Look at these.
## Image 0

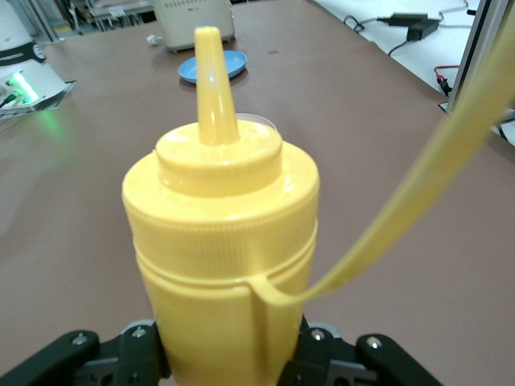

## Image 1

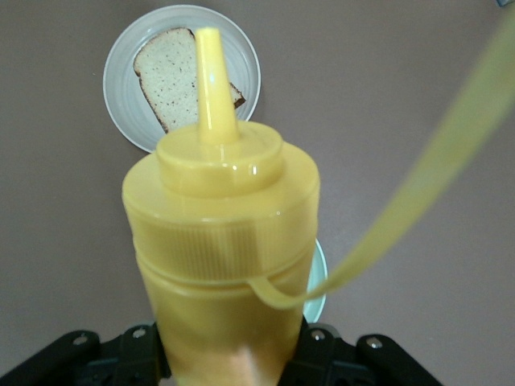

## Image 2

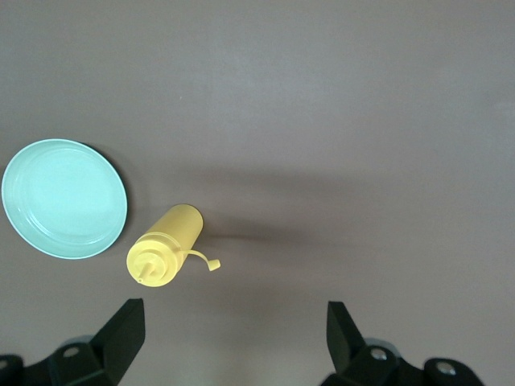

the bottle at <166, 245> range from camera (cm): 36.6
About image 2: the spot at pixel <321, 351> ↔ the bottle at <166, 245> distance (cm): 39.9
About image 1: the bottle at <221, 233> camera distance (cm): 7.1
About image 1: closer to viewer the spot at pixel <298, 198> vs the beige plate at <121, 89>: spot at pixel <298, 198>
